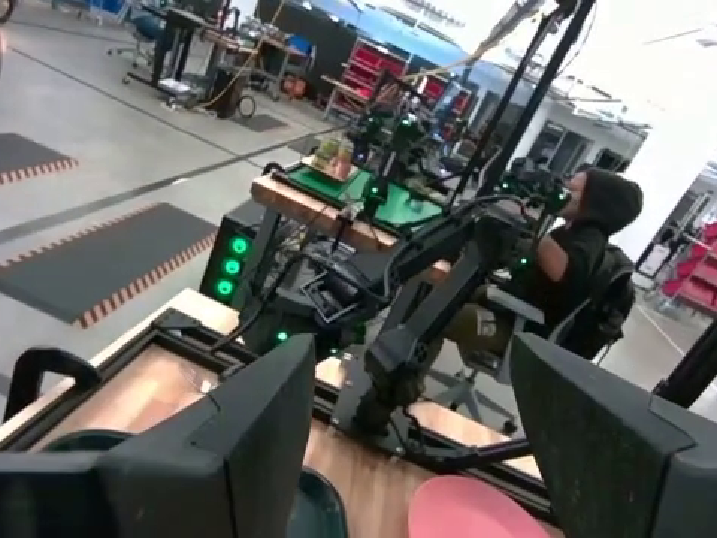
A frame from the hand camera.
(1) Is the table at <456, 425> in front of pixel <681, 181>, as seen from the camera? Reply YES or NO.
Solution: YES
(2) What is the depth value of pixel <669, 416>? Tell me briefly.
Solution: Around 0.07 m.
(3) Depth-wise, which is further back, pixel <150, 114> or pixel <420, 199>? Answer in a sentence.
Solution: Pixel <150, 114> is farther.
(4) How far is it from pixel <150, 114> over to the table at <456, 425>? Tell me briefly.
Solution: ~5.02 m
